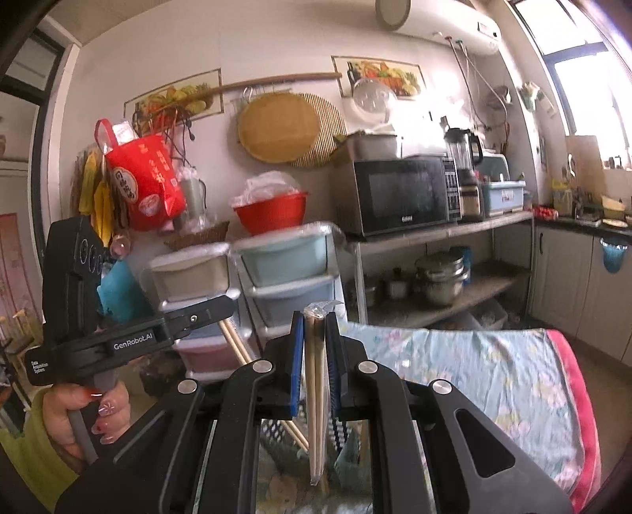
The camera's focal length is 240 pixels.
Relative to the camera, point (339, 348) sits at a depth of 3.5 in.
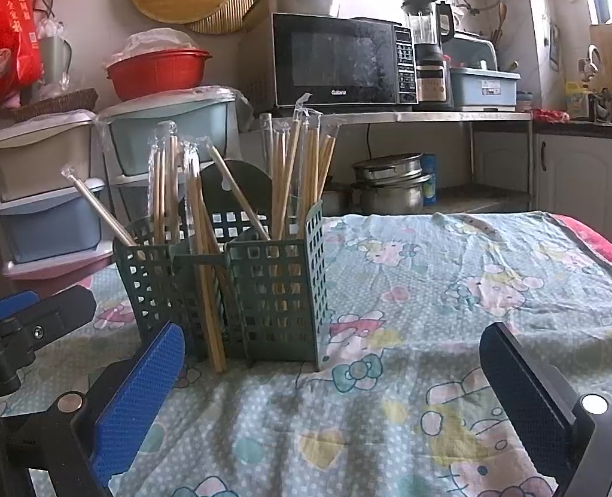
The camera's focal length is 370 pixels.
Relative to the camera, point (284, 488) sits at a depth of 6.8 in.
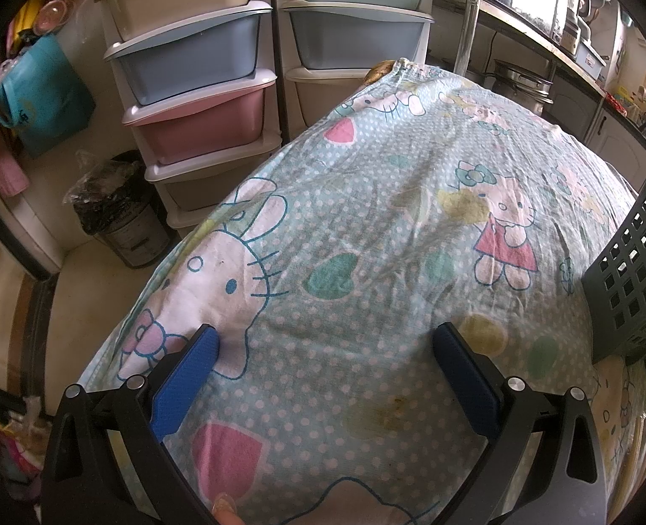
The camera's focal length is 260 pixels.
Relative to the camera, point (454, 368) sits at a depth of 3.3 in.
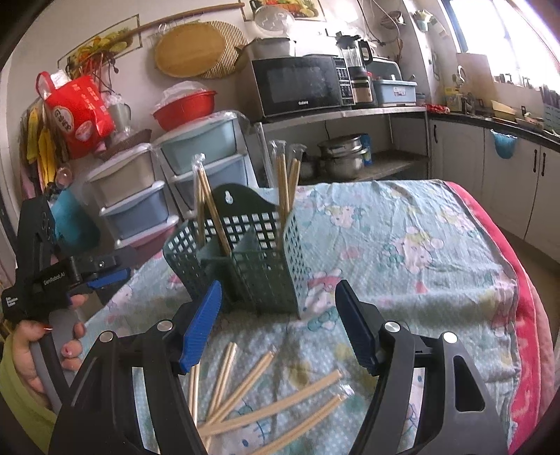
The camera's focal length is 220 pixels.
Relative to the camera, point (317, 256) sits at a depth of 14.0 in.
